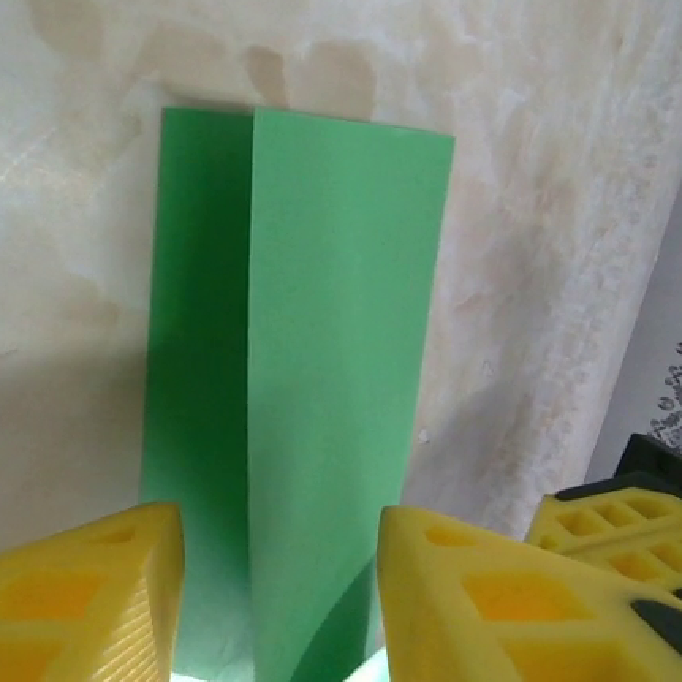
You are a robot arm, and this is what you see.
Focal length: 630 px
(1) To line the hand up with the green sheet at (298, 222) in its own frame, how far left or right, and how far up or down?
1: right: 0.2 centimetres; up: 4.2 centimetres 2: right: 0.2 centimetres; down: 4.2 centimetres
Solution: 1
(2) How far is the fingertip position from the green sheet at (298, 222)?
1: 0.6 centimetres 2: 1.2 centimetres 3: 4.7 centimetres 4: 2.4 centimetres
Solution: 3
